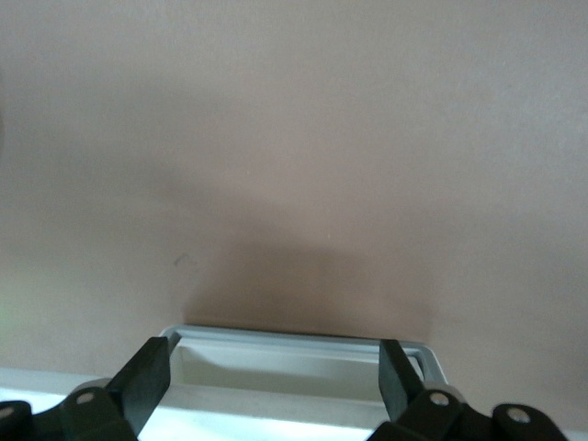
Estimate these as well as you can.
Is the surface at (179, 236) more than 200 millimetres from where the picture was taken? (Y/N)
Y
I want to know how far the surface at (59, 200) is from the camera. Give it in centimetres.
~36.4 centimetres
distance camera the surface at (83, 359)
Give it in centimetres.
~43.2 centimetres
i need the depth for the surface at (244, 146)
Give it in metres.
~0.325 metres
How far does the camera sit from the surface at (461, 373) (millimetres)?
~380 millimetres
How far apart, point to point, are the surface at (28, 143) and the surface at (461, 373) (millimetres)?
~503 millimetres
